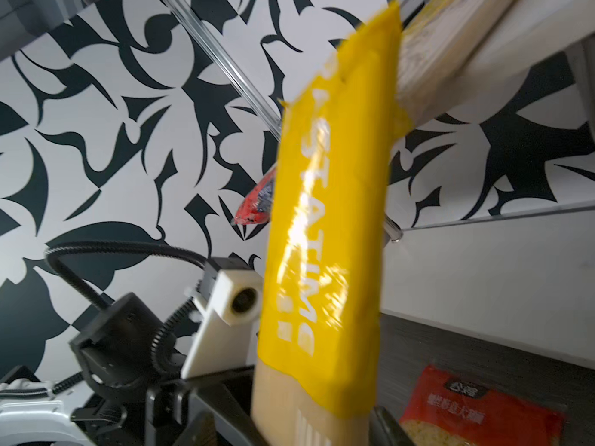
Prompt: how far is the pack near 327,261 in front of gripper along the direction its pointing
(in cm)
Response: 4.3 centimeters

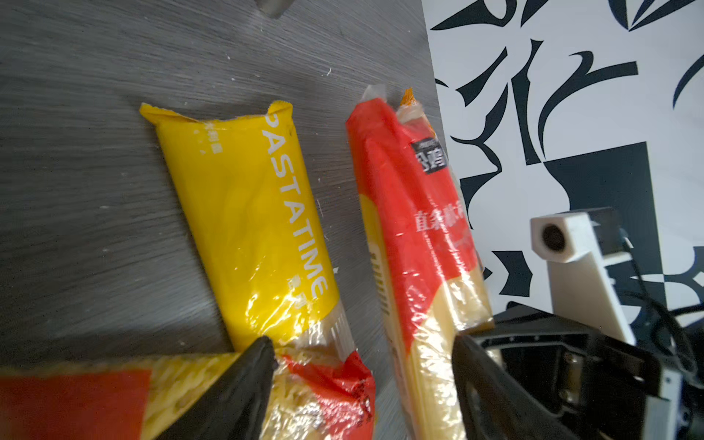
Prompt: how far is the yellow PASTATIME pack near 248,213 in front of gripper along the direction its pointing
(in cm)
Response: 7.4 centimeters

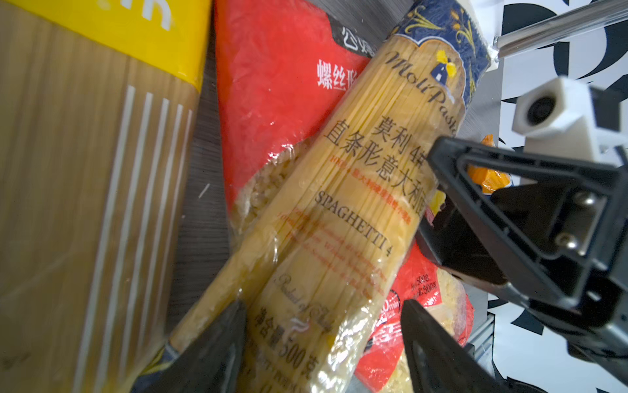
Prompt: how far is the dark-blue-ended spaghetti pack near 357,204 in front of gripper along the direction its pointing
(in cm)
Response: 2.6 centimeters

